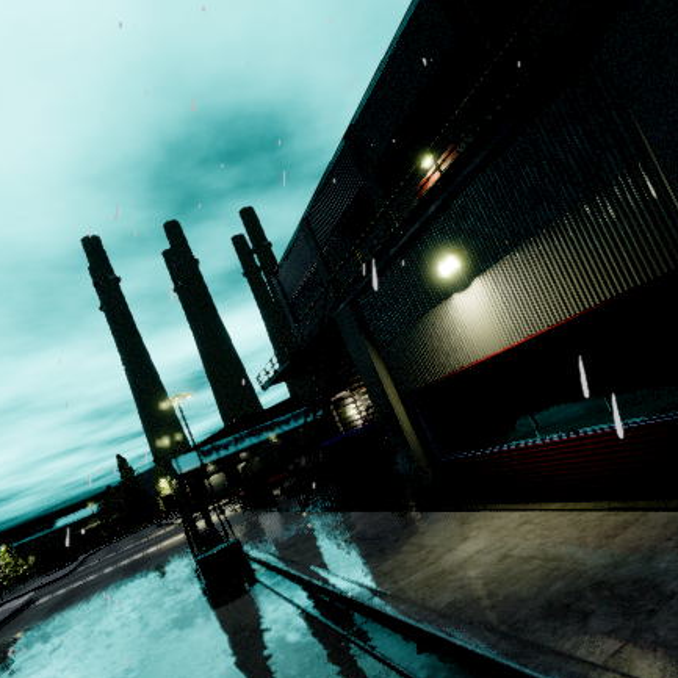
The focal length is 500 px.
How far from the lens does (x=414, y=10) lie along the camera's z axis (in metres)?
18.5

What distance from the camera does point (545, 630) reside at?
4.10 m

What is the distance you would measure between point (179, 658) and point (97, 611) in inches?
485

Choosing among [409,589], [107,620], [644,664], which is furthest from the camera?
[107,620]

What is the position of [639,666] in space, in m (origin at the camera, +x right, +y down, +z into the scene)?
(2.07, 2.26, 3.18)

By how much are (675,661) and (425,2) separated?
20.2m

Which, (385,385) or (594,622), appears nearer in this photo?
(594,622)

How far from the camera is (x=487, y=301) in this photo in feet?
25.5

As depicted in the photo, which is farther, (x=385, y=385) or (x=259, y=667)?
(x=385, y=385)

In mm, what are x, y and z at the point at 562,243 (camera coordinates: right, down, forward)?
(2859, -1190, 6311)

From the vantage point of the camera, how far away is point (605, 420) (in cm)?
658

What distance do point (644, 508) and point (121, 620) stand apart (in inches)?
581

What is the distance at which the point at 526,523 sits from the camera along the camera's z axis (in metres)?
6.94

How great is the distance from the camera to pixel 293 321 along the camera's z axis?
122 ft

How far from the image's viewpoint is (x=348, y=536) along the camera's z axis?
11.3 m

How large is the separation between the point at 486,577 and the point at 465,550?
1236 mm

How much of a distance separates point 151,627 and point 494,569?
9959 millimetres

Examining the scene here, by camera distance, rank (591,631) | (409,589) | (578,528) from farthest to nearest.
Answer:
1. (409,589)
2. (578,528)
3. (591,631)

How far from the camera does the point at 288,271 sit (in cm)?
3578

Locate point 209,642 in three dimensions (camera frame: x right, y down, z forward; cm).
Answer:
(-233, 552, 883)

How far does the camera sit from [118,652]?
435 inches

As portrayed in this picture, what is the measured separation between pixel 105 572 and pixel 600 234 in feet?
130

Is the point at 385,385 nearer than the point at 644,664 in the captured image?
No
